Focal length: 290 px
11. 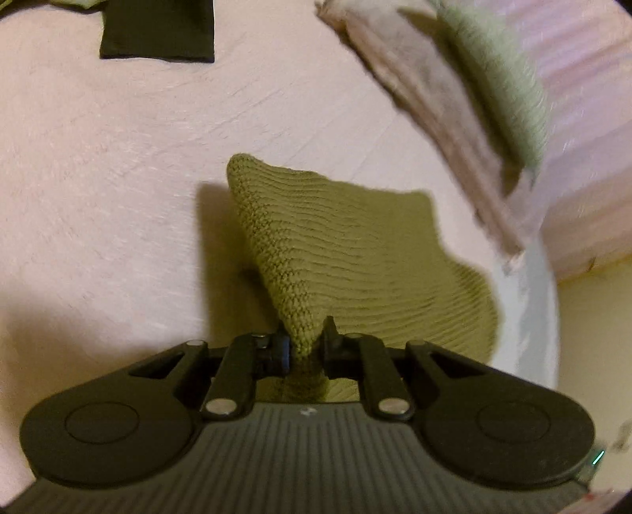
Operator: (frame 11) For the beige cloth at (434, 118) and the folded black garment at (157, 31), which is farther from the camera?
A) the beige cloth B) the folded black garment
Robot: A
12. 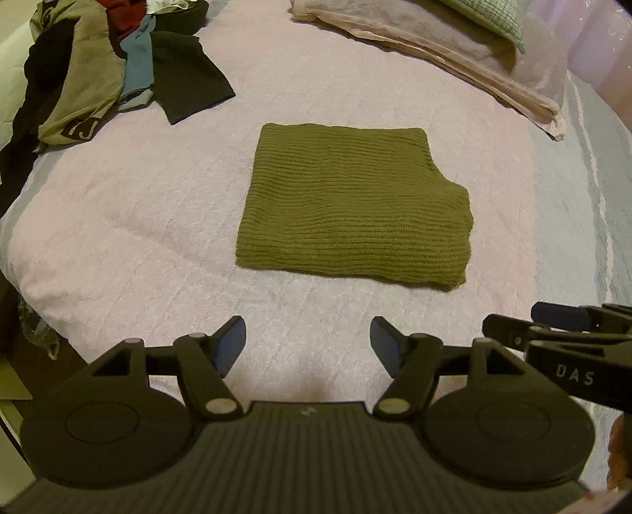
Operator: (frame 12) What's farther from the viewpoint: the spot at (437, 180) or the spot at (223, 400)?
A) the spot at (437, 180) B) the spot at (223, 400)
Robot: A
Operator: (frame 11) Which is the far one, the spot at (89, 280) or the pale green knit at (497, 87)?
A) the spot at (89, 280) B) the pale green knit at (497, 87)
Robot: B
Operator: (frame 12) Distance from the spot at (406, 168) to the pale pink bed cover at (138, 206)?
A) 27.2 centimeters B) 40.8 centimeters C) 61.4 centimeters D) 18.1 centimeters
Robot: B
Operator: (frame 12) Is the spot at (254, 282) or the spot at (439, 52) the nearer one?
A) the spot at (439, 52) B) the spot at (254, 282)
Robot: B
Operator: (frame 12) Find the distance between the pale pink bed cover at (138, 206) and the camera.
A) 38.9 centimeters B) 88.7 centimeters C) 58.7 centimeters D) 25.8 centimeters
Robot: A
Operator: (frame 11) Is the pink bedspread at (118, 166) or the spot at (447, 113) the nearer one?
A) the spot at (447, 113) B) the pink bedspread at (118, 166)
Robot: B
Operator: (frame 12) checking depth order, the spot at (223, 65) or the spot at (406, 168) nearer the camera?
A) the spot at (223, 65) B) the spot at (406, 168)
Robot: B
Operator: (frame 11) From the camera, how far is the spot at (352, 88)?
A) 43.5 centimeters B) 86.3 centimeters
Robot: A
